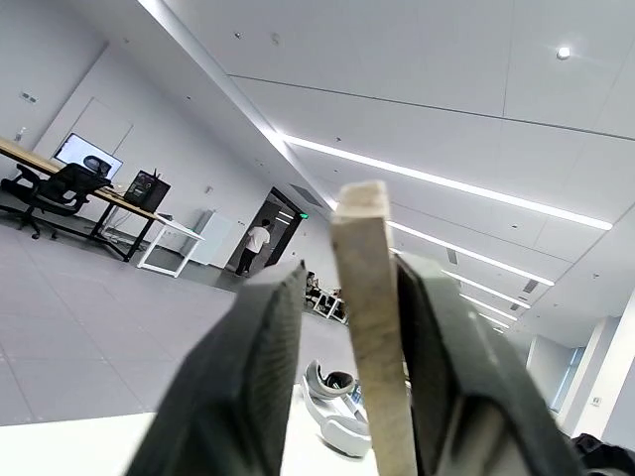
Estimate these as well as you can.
**Question:** Estimate the camera's range to the point at (517,47).
**Answer:** 174.8cm.

**Question:** What is the true 3D distance from the point at (604,64) to the point at (363,285)?
**Answer:** 236.3cm.

**Question:** Guess how far the point at (454,292) is from the lens.
**Answer:** 7.0cm.

**Question:** For the log: distance between the point at (253,289) and the point at (362,364)?
**Answer:** 4.0cm.

**Question:** Who's closer to the camera, the point at (363,285) or the point at (474,361)?
**Answer:** The point at (474,361).

**Question:** The point at (604,64) closer than 300cm to the lens? (Y/N)
**Answer:** Y.

**Question:** i need the depth for the point at (362,364)
**Answer:** 9.0cm.

